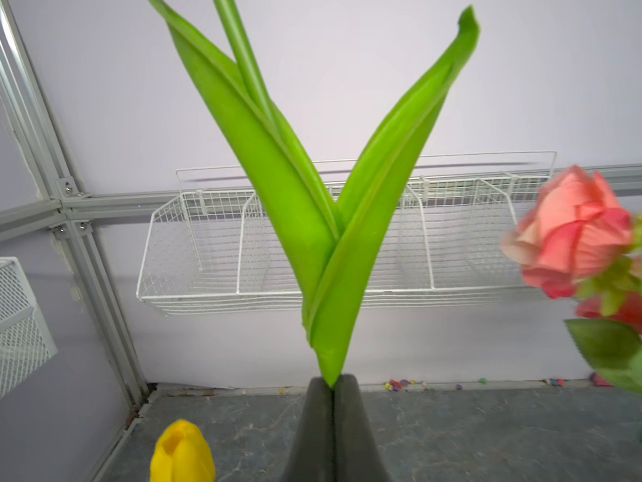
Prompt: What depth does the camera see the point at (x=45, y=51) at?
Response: Approx. 398 mm

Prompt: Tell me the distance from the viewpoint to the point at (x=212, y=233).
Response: Approx. 488 mm

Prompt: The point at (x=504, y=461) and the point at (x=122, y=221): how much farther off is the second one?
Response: Approx. 71 mm

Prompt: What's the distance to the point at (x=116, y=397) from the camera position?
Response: Approx. 553 mm

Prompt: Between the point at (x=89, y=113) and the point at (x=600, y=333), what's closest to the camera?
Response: The point at (x=600, y=333)

